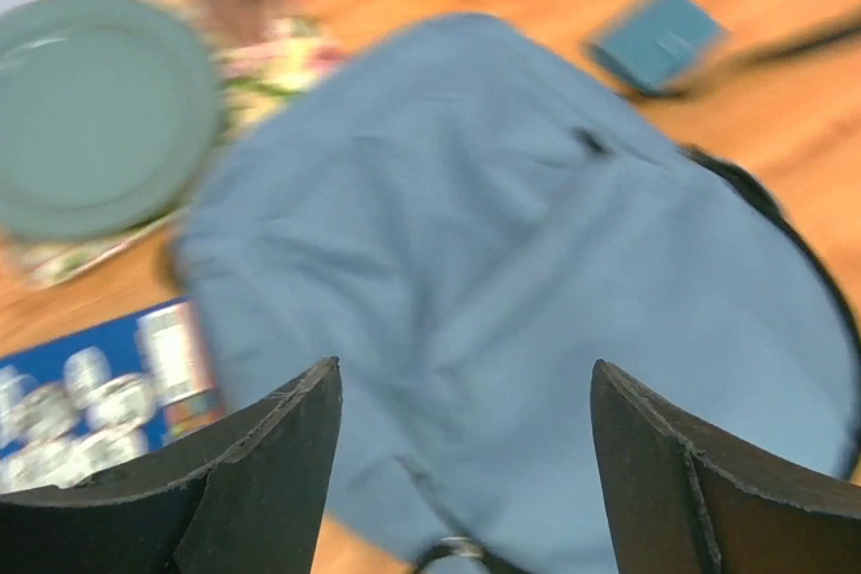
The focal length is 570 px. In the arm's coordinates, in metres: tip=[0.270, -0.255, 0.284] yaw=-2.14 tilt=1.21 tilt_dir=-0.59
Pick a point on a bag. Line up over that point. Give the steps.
Bag: at (454, 230)
Going straight down, the gripper lands at: (450, 438)
Offset right in the image ~ 0.001 m
Offset up in the image ~ 0.141 m
Image right, in the arm's axes = (cos(yaw), sin(yaw)) = (cos(-2.14), sin(-2.14)) = (-0.539, -0.842)
Image up, in the arm's axes = (-sin(yaw), cos(yaw)) = (0.842, -0.539)
Move = offset right * image right + offset up * image up = 0.001 * (-0.539, -0.842) + 0.141 * (0.842, -0.539) = (0.118, -0.077) m
New position = tip + move = (0.270, -0.255) + (0.118, -0.077) = (0.388, -0.332) m
Distance to move = sqrt(0.118**2 + (-0.077)**2) = 0.141 m
Lined up before the move (within 0.02 m)? 0.141 >= 0.02, so no
